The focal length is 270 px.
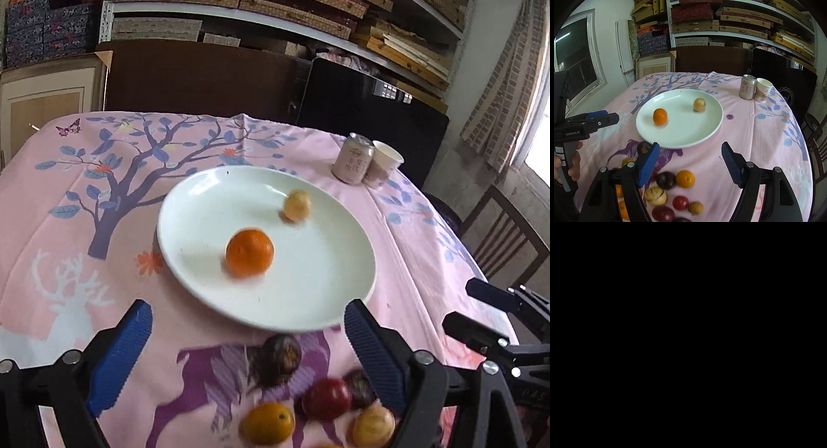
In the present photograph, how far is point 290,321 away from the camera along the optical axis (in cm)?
23.6

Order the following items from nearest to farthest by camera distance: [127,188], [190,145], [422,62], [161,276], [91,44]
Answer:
[161,276] < [127,188] < [190,145] < [91,44] < [422,62]

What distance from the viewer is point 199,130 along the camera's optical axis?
504mm

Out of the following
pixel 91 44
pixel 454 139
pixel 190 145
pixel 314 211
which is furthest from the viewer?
pixel 454 139

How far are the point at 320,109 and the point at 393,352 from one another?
3.979 feet

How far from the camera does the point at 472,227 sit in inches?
48.48

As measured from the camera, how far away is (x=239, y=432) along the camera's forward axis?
158mm

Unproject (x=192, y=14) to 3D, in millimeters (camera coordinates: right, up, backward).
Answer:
(-335, 934, -857)

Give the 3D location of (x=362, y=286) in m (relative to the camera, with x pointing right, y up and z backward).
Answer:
(0.099, -0.068, -0.279)

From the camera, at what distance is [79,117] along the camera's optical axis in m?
0.442

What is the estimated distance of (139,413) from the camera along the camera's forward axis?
0.470ft

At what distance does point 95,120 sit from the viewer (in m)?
0.440

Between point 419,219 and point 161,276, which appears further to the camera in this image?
point 419,219

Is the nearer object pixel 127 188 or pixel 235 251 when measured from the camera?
pixel 235 251

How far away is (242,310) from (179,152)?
31.9cm

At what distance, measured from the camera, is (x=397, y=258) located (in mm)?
380

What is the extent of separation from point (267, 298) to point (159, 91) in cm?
106.2

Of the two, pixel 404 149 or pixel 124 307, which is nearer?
pixel 124 307

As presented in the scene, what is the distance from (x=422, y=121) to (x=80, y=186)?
1.597 m

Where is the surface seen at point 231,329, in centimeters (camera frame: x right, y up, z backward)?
(-3.8, -9.6, -22.7)

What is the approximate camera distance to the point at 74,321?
0.173 meters

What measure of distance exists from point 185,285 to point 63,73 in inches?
45.89

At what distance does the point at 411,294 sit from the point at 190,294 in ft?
0.954
